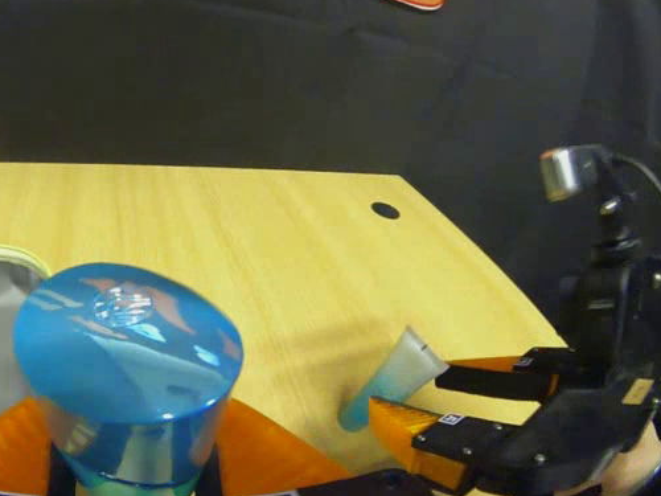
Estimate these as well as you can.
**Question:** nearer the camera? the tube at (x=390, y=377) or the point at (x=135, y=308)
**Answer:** The point at (x=135, y=308) sits closer.

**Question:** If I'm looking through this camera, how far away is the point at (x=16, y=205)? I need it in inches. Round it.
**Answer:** 18 inches or so.

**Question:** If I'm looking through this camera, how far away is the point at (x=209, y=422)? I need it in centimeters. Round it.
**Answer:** Approximately 8 centimeters.

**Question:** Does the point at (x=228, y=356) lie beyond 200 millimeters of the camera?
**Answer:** no

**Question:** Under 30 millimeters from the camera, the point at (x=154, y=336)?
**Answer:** no

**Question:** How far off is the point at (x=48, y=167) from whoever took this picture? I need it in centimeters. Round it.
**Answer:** Approximately 55 centimeters.

